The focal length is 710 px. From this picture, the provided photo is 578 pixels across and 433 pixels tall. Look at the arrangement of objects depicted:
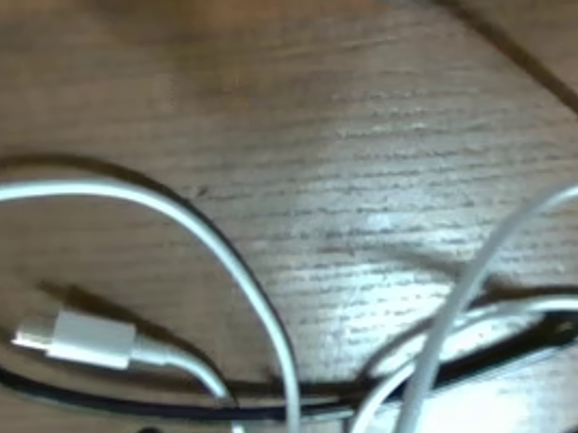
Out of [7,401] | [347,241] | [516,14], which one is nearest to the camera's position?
[516,14]

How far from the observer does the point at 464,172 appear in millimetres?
143

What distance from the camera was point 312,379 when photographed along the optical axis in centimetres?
16.8

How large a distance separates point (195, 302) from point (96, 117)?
4.5 cm

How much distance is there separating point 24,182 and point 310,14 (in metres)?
0.067

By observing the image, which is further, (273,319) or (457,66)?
(273,319)

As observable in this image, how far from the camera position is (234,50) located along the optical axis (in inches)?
5.38

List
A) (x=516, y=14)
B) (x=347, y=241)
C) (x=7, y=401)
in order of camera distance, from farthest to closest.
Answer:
(x=7, y=401) > (x=347, y=241) > (x=516, y=14)

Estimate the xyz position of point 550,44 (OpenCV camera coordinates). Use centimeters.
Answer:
(5.1, -3.3, 13.1)

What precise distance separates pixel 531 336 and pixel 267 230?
0.218ft

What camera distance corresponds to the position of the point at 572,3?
0.127 metres

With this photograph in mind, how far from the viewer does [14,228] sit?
0.156 m

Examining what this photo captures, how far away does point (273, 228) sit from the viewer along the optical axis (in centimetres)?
15.2

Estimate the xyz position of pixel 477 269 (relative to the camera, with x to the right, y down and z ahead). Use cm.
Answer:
(4.2, 1.2, 15.2)

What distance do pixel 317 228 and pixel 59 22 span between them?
0.063m

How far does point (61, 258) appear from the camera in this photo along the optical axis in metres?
0.159

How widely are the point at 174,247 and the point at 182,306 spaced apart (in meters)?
0.015

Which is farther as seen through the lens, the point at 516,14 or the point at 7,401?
the point at 7,401

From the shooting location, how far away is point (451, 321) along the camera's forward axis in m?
0.158

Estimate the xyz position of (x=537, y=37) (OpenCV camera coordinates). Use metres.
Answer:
(0.048, -0.035, 0.130)

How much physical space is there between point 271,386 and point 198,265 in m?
0.036

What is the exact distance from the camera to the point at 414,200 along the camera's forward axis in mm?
147

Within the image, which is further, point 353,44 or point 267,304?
point 267,304
